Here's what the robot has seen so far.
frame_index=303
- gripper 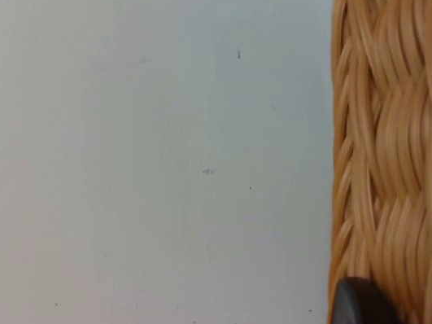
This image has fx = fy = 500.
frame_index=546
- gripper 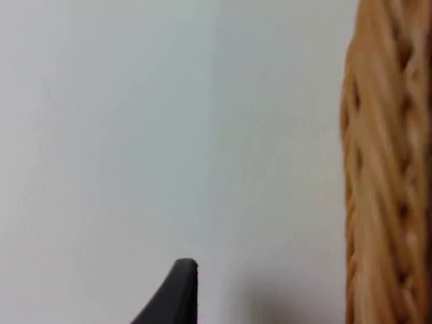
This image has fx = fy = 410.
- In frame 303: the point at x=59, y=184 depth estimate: 24 centimeters
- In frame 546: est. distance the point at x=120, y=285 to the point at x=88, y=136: 6 centimeters
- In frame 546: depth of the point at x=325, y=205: 18 centimeters
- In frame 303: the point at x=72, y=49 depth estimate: 26 centimeters
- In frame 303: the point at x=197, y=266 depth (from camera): 24 centimeters
